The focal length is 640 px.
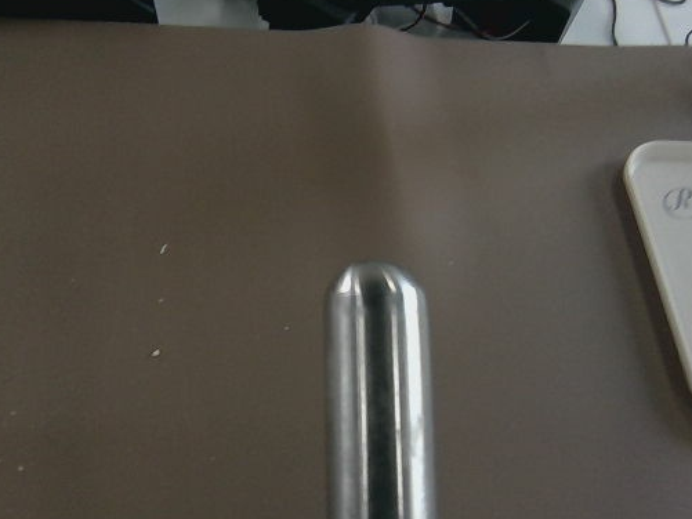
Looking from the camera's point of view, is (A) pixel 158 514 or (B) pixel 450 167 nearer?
(A) pixel 158 514

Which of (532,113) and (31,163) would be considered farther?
(532,113)

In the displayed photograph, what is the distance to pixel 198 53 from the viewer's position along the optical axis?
50.9 centimetres

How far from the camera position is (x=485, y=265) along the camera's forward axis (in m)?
0.453

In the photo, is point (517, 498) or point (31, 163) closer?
point (517, 498)

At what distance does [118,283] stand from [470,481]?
0.253m

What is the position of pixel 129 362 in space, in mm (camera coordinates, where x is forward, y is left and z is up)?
(395, 133, -63)

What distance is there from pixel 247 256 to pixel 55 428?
0.513 ft

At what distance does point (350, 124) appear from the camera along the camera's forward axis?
1.616 ft

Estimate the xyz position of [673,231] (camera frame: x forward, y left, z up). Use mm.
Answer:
(483, -245, 21)

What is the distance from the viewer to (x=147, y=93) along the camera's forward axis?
487mm

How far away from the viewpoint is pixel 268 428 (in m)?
0.387

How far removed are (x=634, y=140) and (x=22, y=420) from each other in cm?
48.6

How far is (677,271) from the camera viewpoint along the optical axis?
18.41 inches

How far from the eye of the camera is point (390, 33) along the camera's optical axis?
0.536 meters

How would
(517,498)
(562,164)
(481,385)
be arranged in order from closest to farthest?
(517,498) < (481,385) < (562,164)

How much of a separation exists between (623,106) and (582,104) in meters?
0.037

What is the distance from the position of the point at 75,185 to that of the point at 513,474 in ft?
1.136

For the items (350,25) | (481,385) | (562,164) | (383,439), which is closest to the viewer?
(383,439)

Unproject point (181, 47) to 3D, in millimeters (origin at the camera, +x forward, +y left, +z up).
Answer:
(509, 131, 170)

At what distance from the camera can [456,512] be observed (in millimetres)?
378

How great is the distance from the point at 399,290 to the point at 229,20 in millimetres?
577

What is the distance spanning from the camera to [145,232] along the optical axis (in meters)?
0.435
